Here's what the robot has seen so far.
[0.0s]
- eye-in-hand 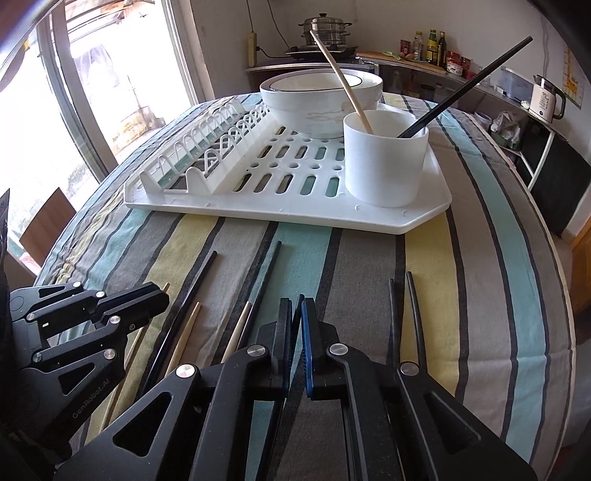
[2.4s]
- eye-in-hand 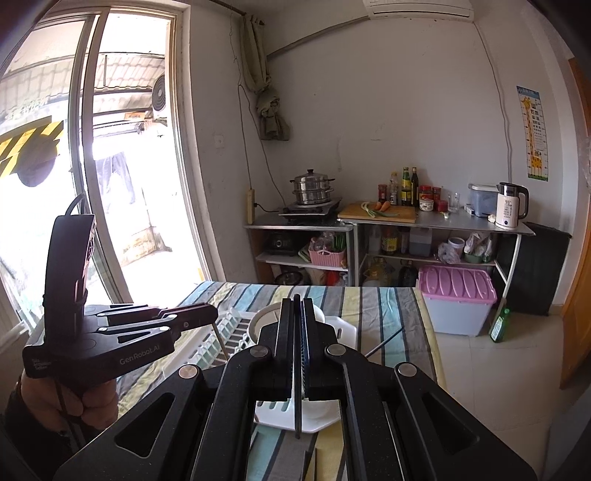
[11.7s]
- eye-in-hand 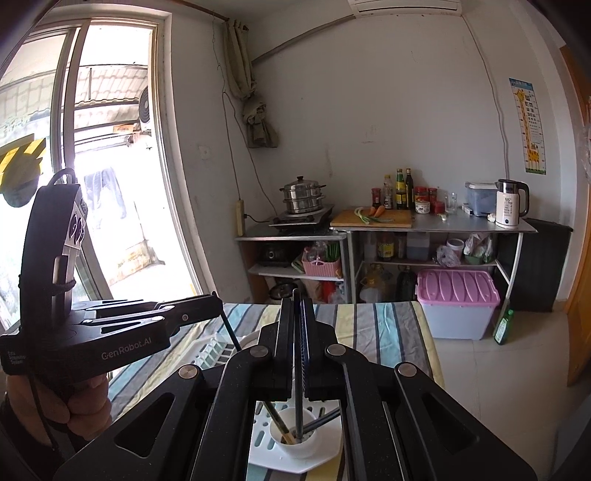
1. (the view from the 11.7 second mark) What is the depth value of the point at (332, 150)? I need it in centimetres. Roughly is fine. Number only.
147
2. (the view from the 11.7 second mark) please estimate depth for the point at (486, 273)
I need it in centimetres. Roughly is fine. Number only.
108
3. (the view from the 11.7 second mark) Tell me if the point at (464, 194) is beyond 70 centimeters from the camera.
yes
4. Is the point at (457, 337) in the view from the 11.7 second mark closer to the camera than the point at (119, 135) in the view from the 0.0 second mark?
yes
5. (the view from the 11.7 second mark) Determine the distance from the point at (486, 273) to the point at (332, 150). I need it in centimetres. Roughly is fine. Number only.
136
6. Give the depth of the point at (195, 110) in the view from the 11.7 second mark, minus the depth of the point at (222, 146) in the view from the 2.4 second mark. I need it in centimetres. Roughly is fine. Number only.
-18
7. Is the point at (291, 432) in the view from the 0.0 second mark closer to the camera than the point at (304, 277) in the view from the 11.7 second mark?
yes
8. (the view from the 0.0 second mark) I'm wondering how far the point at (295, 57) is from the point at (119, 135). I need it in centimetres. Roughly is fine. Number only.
310
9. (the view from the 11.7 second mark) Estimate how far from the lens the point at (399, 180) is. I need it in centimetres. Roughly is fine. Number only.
129
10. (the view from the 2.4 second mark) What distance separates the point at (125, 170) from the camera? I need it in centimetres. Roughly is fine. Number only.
205
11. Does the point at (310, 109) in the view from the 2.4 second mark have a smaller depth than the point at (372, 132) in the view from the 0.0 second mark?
no
